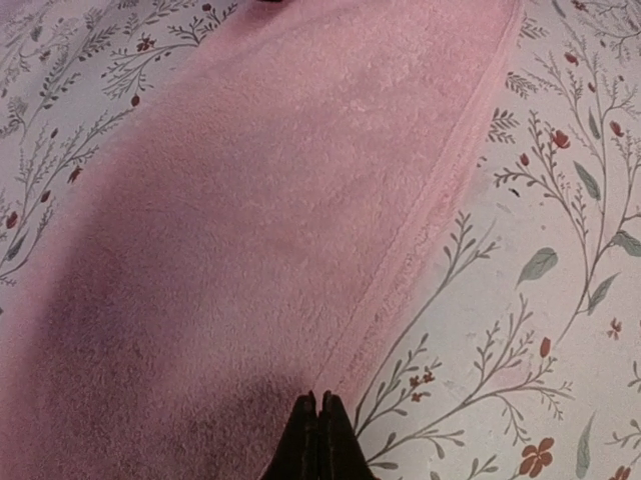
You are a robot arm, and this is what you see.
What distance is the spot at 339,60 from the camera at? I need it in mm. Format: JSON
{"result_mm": 150}
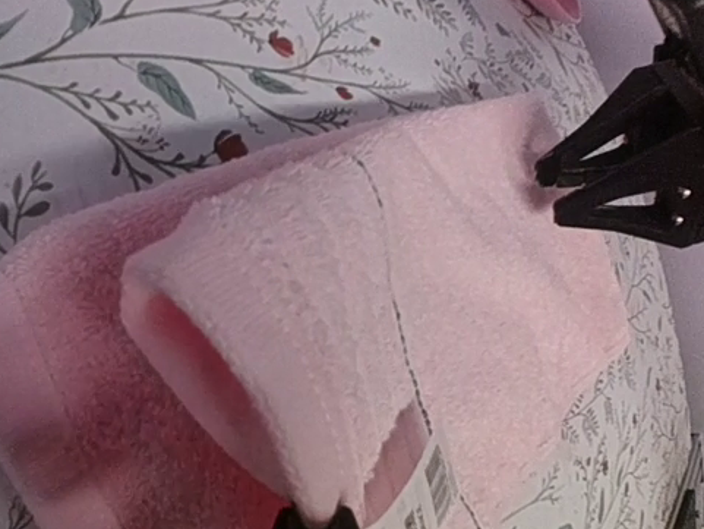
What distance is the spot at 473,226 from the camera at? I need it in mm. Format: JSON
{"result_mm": 179}
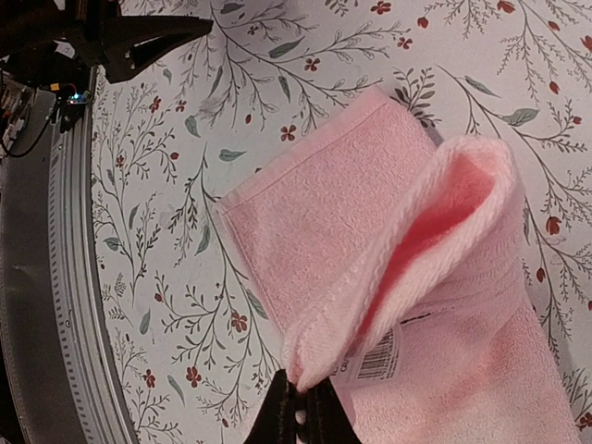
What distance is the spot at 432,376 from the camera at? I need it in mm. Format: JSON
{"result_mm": 150}
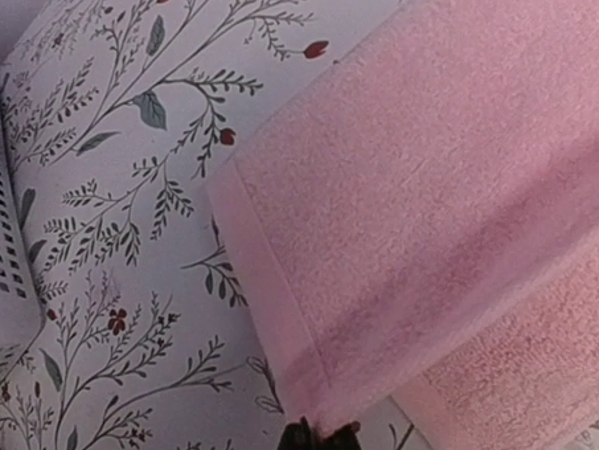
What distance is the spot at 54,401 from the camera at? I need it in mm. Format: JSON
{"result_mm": 229}
